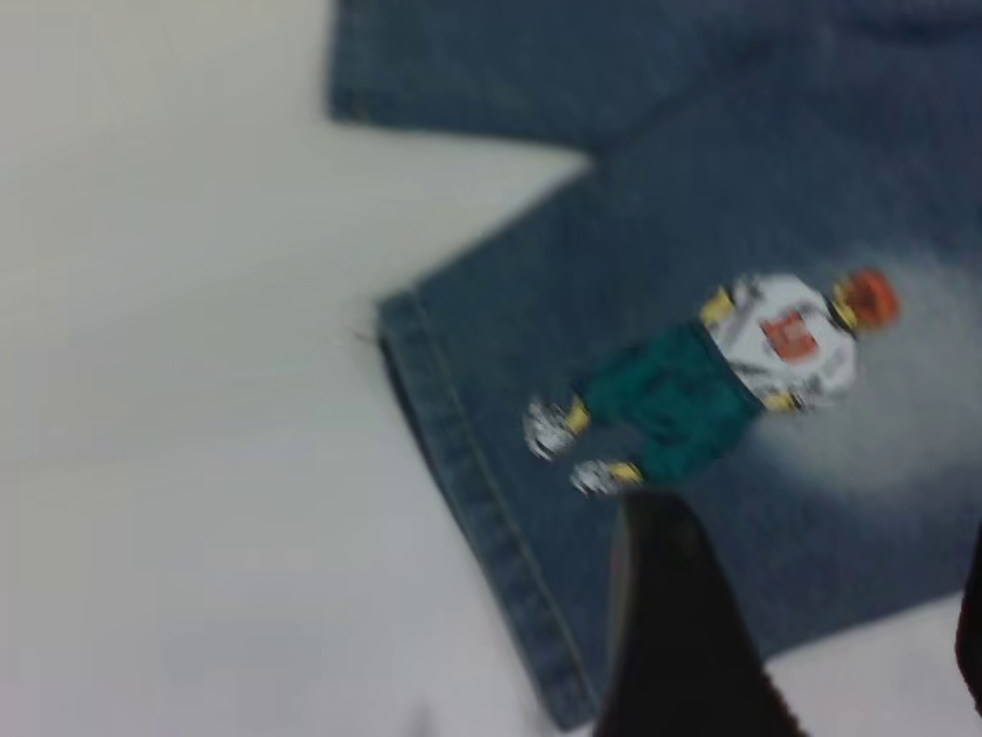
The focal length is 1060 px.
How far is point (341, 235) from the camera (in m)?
0.480
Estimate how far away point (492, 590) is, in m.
0.417
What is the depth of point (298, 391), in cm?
45.2
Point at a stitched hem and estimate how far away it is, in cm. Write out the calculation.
Position in the image: (431, 405)
Endpoints: (459, 524), (505, 503)
Size in the image = √((505 - 459)² + (524 - 503)²) = 51 px
Actual size ≈ 2.0 cm
Depth = focal length × actual size / size in the image = 1060 × 2.0 / 51 = 41.6 cm
